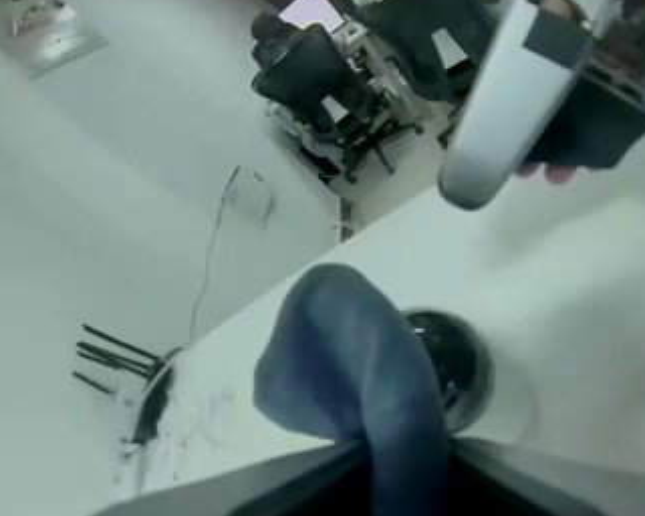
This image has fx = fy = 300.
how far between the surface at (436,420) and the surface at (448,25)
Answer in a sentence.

A straight line from the surface at (436,420) to the surface at (448,25) would be 137.2 cm long.

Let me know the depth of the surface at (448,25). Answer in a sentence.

Seen from the camera, the surface at (448,25) lies at a depth of 96.7 cm.

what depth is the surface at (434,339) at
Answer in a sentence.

The camera sees the surface at (434,339) at a depth of 12.7 cm.

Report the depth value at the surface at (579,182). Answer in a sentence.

The camera sees the surface at (579,182) at a depth of 20.9 cm.

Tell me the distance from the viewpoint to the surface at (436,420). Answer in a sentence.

The camera is separated from the surface at (436,420) by 8.2 cm.

